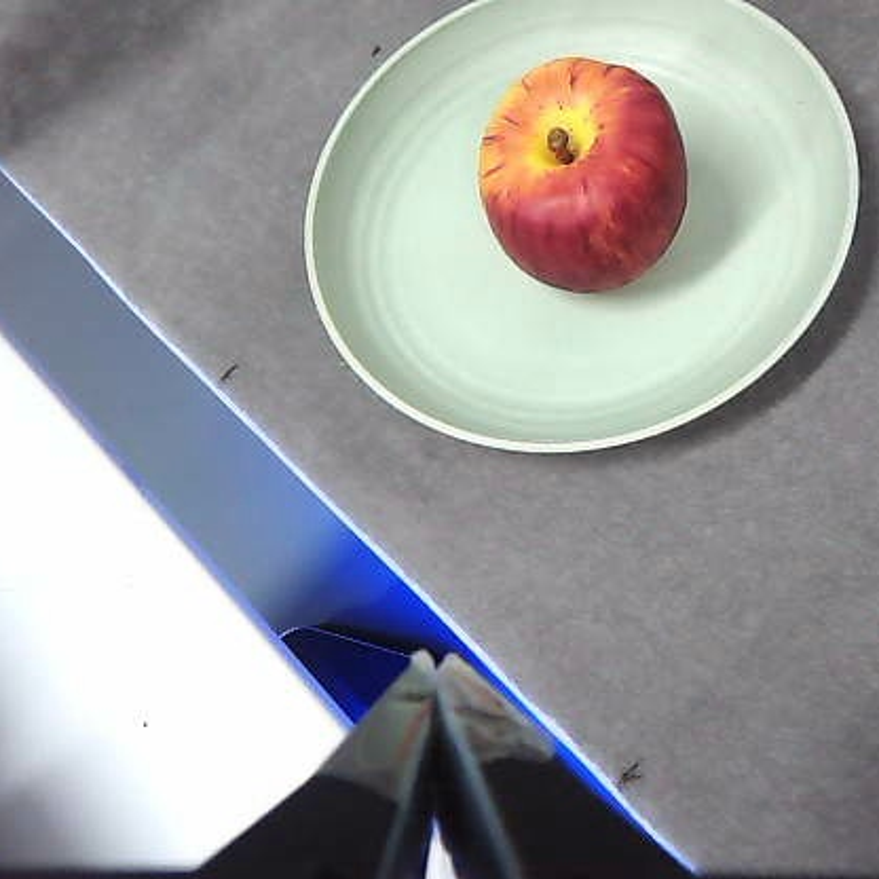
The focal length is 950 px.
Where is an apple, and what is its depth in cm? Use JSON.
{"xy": [582, 180], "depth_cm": 30.4}
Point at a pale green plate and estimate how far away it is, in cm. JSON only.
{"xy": [501, 360], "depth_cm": 36.2}
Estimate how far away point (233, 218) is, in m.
0.411
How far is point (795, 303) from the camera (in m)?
0.329
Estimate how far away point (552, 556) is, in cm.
33.7
